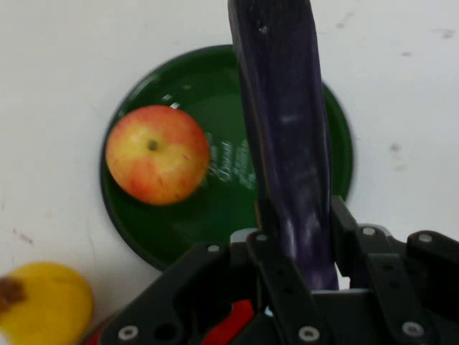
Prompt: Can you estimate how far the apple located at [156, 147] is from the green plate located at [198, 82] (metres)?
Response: Best guess: 0.108 metres.

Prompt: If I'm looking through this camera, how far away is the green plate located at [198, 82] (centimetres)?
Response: Around 42.3 centimetres.

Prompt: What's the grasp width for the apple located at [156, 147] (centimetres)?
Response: Best guess: 8.5 centimetres.

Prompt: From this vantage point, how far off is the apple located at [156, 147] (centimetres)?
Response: It's 34.4 centimetres away.

